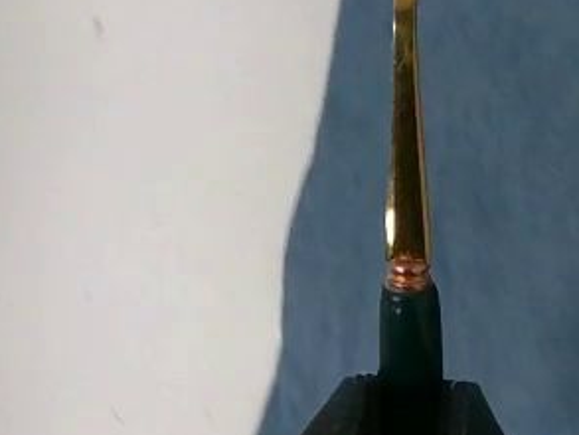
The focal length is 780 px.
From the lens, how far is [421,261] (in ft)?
0.42

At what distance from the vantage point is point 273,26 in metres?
0.27

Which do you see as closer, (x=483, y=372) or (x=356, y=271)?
(x=483, y=372)

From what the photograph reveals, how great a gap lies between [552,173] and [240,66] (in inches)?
5.14

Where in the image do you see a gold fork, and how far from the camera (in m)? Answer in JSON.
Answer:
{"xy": [408, 149], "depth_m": 0.126}

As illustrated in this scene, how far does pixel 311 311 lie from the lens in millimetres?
257

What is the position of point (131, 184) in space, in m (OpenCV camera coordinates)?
(-0.063, -0.012, 0.339)

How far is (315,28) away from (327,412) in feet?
0.54

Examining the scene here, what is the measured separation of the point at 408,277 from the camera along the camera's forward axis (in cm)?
12.8

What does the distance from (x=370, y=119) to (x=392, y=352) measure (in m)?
0.12

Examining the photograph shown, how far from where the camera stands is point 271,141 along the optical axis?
0.28 metres

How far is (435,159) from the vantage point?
8.64 inches

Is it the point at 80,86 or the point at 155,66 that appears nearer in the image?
the point at 155,66

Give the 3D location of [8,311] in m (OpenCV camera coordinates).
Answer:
(-0.140, 0.049, 0.424)

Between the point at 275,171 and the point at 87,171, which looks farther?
the point at 87,171

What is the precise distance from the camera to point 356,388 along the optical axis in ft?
0.44

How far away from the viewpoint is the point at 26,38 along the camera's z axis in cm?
38.5

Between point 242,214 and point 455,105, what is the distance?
0.10 m
